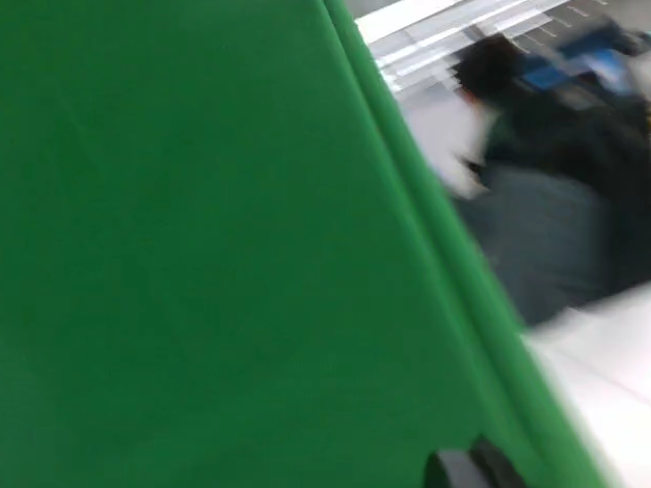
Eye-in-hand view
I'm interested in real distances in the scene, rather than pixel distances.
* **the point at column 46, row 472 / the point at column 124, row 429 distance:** 71 mm.
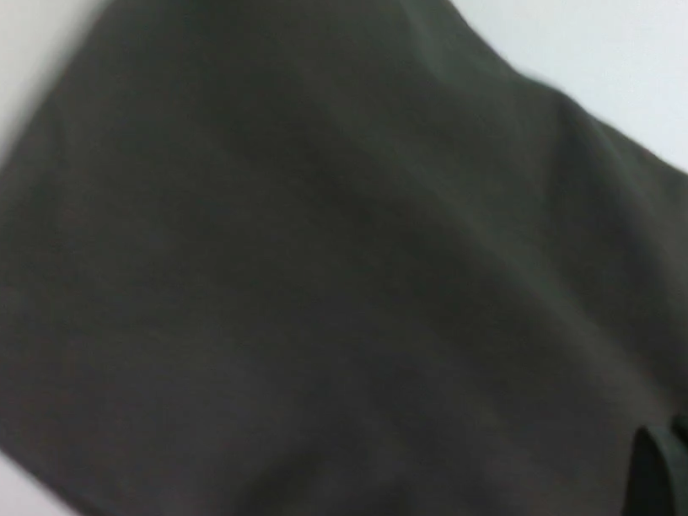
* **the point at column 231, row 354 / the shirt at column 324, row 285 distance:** 43 mm.
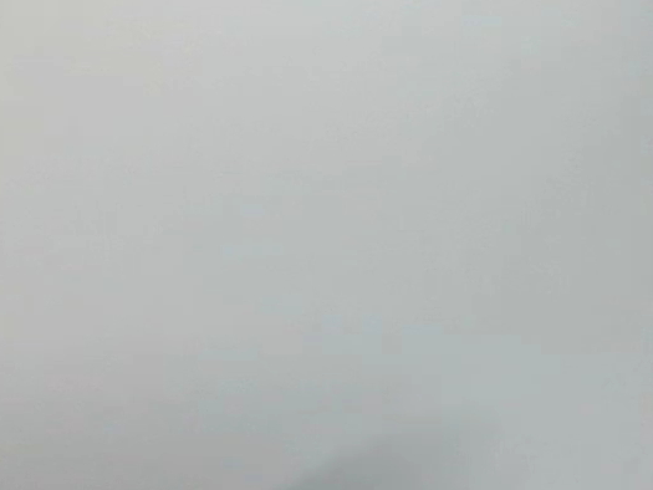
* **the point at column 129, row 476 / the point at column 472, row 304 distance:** 67 mm.
